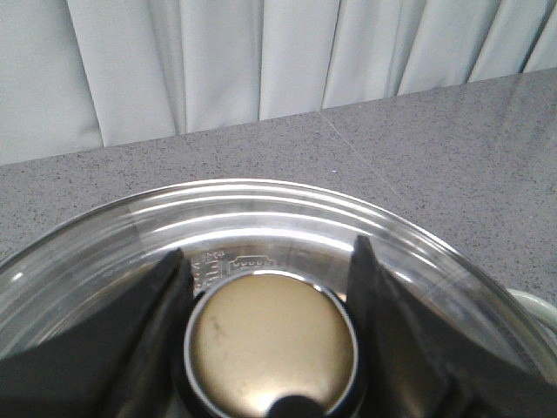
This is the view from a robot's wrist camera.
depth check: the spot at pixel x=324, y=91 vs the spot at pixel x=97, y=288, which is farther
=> spot at pixel x=324, y=91
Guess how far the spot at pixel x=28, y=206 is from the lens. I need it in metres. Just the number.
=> 0.403
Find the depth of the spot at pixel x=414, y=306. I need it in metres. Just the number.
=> 0.090
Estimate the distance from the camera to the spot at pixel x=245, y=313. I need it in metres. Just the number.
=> 0.097
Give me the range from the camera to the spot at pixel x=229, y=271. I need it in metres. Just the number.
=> 0.202
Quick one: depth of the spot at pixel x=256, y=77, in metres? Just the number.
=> 0.521
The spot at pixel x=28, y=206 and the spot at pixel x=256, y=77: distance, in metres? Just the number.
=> 0.283
